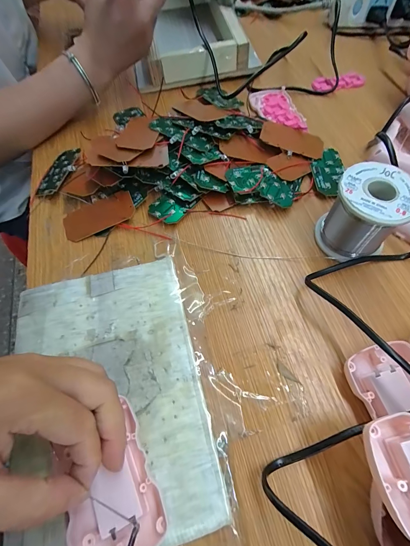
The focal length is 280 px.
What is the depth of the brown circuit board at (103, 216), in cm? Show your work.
Edge pixels: (64, 230), (133, 202)
Physical span ≈ 7.7 cm
Span in the image = √((133 − 64)² + (230 − 202)²) = 74 px
Depth = focal length × physical span ÷ span in the image = 280 × 7.7 ÷ 74 = 29.1 cm
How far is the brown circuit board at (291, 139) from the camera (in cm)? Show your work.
Edge pixels: (261, 130), (323, 150)
Physical span ≈ 7.6 cm
Span in the image = √((323 − 261)² + (150 − 130)²) = 65 px
Depth = focal length × physical span ÷ span in the image = 280 × 7.6 ÷ 65 = 32.7 cm
